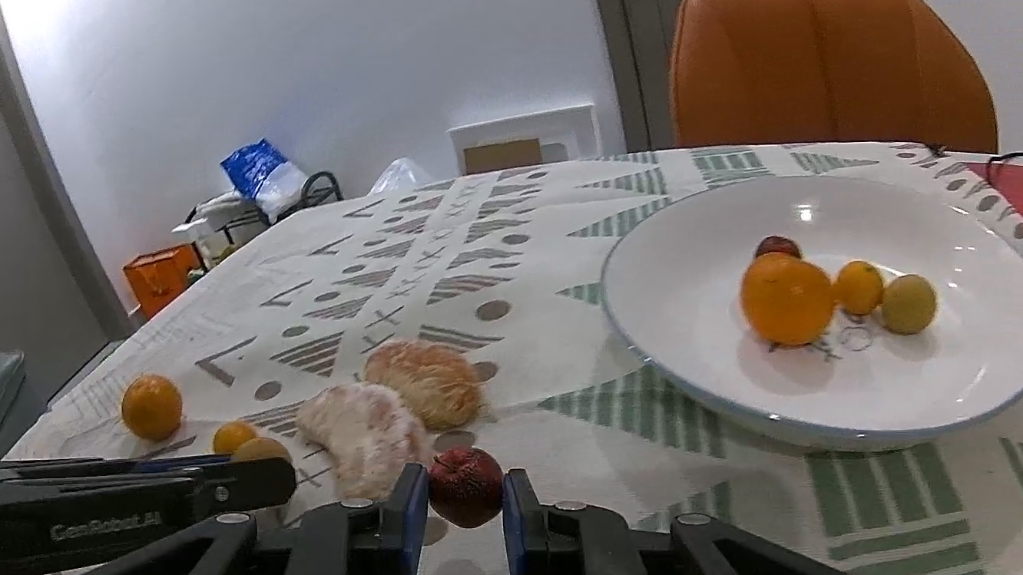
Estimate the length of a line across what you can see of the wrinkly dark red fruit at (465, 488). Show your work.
Real span ≈ 2.0 cm
Endpoints: (465, 447), (465, 528)
Apparent span = 528 − 447 = 81 px
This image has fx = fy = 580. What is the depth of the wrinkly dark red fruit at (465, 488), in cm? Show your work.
Distance = focal length × real span ÷ apparent span = 580 × 2.0 ÷ 81 = 14.3 cm
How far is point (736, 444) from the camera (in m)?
0.195
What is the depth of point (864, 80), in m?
0.573
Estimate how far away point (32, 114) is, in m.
1.936
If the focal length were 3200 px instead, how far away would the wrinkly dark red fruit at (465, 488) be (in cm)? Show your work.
Distance = focal length × real span ÷ apparent span = 3200 × 2.0 ÷ 81 = 79.0 cm
